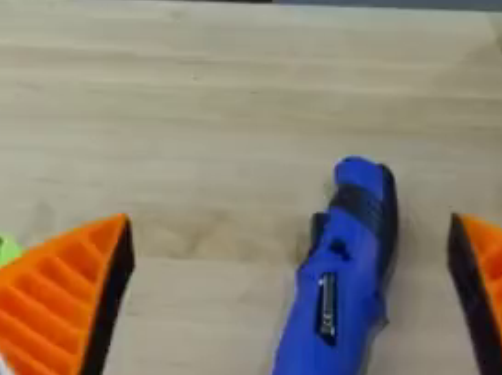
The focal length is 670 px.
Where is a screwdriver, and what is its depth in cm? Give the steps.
Pixel: (342, 272)
Opposite edges: (294, 297), (383, 321)
Span in the image = √((383 − 294)² + (321 − 297)²) = 92 px
Real span ≈ 5.7 cm
Distance from the camera = focal length × real span / span in the image = 670 × 5.7 / 92 = 41.5 cm
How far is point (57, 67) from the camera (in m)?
0.595
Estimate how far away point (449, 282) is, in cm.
44.7
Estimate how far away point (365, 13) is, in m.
0.653
